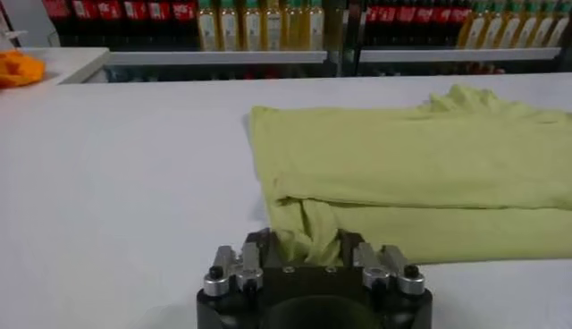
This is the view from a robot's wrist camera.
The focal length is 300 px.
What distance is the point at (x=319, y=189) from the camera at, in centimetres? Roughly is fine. Roughly 28 cm
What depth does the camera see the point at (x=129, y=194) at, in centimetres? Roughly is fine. Roughly 27 cm
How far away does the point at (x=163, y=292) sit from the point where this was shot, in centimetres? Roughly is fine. Roughly 19 cm
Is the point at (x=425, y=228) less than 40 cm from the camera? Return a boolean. True
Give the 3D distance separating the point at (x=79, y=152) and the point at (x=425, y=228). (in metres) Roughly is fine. Roughly 0.37 m
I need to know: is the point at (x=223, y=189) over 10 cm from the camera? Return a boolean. True
